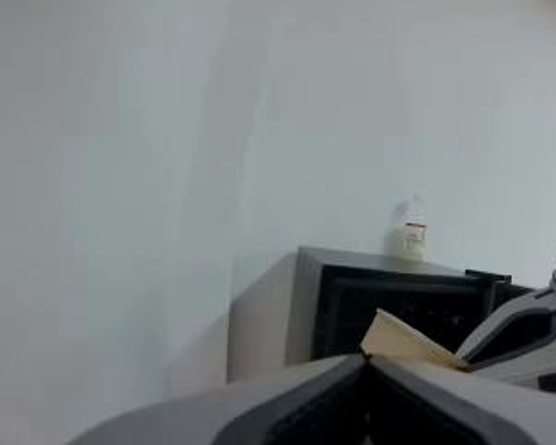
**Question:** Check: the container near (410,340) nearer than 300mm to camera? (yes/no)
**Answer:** Yes

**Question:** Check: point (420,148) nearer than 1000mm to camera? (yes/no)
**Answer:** Yes

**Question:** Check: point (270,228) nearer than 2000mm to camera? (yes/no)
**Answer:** Yes

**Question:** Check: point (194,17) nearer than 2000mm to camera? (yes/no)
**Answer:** Yes

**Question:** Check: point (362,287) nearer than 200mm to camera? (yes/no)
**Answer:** No

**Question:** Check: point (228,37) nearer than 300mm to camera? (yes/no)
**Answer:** No

